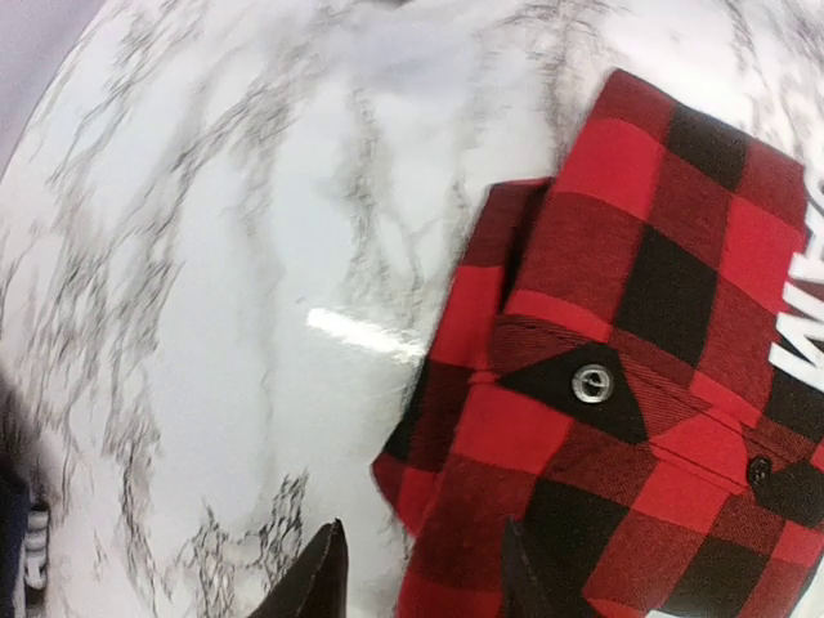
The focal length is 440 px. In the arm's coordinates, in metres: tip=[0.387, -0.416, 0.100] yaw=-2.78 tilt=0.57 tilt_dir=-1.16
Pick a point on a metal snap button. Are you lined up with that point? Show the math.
Metal snap button: at (591, 383)
Where the gripper would land: (428, 506)
Gap right in the image ≈ 0.050 m
Gap up in the image ≈ 0.036 m
Image right, in the arm's axes = (cos(yaw), sin(yaw)) = (cos(-2.78), sin(-2.78)) = (-0.935, -0.354)
Image up, in the arm's axes = (-sin(yaw), cos(yaw)) = (0.354, -0.935)
Move = gap right × image right + gap up × image up = 0.050 × (-0.935, -0.354) + 0.036 × (0.354, -0.935) = (-0.034, -0.051) m
New position = tip + move = (0.387, -0.416) + (-0.034, -0.051) = (0.353, -0.467) m
Length of the move = √((-0.034)² + (-0.051)²) = 0.061 m
Lined up (within 0.02 m)? 0.061 ≥ 0.02, so no
